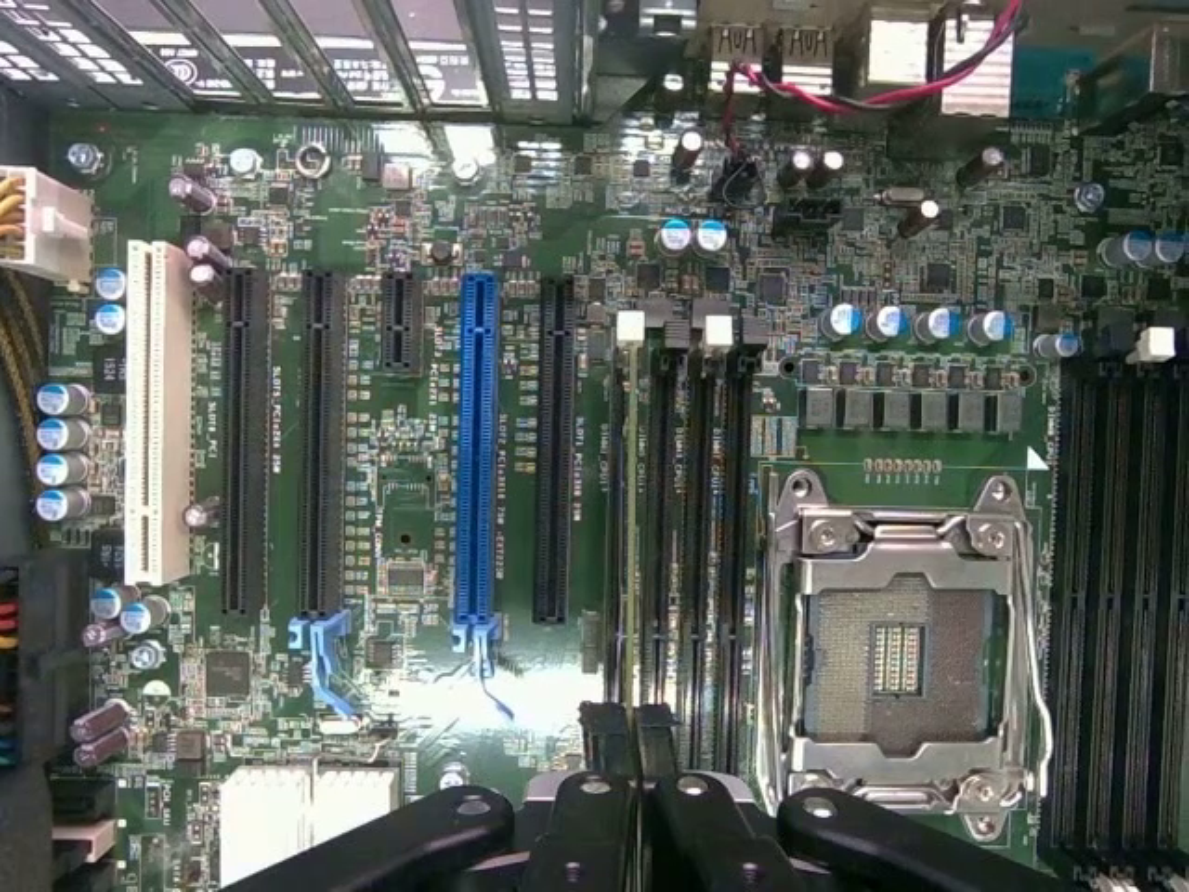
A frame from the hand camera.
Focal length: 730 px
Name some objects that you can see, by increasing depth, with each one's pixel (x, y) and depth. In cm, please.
white expansion slot: [158, 300], 18.4 cm
silver cylindrical capacitor: [199, 248], 18.7 cm
silver cylindrical capacitor: [192, 196], 18.8 cm
silver cylindrical capacitor: [54, 400], 19.0 cm
silver cylindrical capacitor: [93, 753], 19.0 cm
silver cylindrical capacitor: [67, 467], 19.1 cm
silver cylindrical capacitor: [69, 502], 19.1 cm
silver cylindrical capacitor: [108, 603], 19.2 cm
silver cylindrical capacitor: [140, 617], 19.2 cm
black expansion slot: [324, 292], 19.3 cm
black RAM slot: [248, 311], 19.4 cm
black RAM slot: [402, 313], 19.4 cm
blue expansion slot: [480, 344], 19.5 cm
silver cylindrical capacitor: [112, 714], 19.6 cm
black RAM slot: [558, 307], 19.6 cm
silver cylindrical capacitor: [887, 324], 19.7 cm
silver cylindrical capacitor: [842, 320], 19.7 cm
silver cylindrical capacitor: [987, 327], 19.7 cm
silver cylindrical capacitor: [935, 326], 19.7 cm
silver cylindrical capacitor: [1134, 248], 20.0 cm

